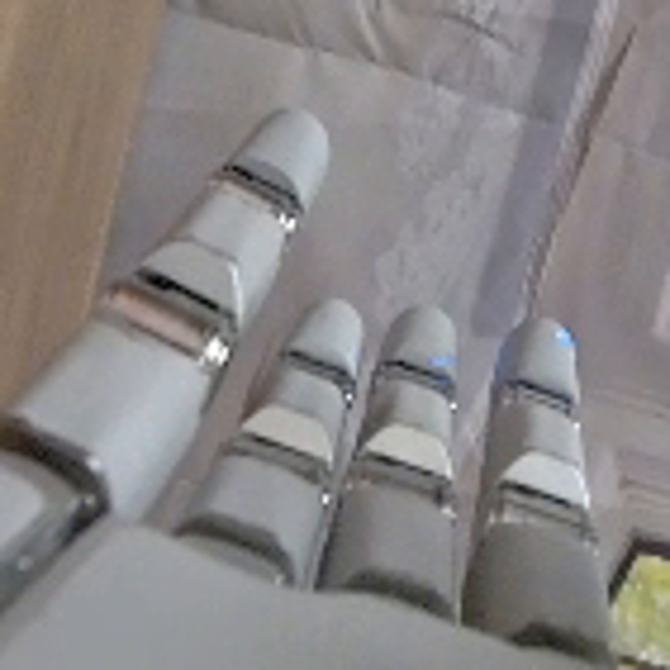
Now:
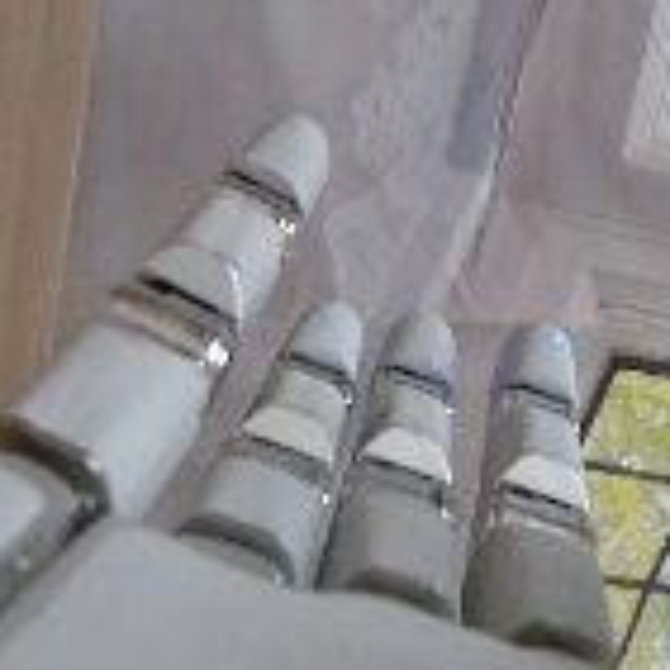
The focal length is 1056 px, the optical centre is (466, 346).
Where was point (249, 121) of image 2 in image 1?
hidden
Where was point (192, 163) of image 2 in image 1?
hidden
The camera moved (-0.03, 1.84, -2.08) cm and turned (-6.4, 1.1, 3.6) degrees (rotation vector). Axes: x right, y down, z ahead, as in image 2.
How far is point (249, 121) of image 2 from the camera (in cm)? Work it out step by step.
Match in image 1: hidden, so can't triangulate
Depth by eye ≈ 50.1 cm
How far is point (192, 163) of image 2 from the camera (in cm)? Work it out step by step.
Match in image 1: hidden, so can't triangulate
Depth by eye ≈ 50.1 cm
